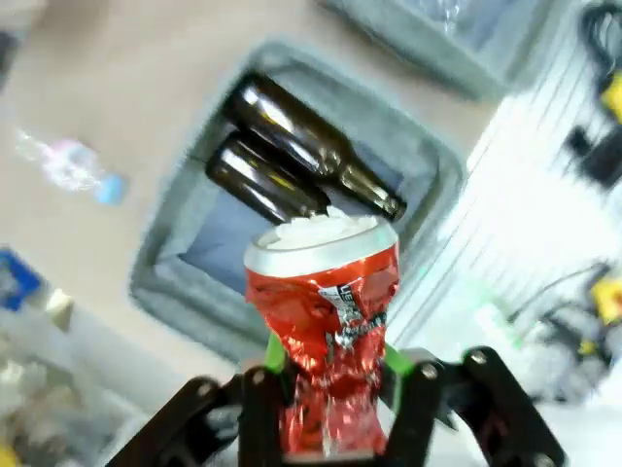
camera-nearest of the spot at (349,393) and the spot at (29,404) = the spot at (349,393)
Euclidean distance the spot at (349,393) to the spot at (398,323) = 464 millimetres
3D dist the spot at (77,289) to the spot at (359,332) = 457 millimetres
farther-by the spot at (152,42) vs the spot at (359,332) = 215 millimetres
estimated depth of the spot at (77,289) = 412 millimetres
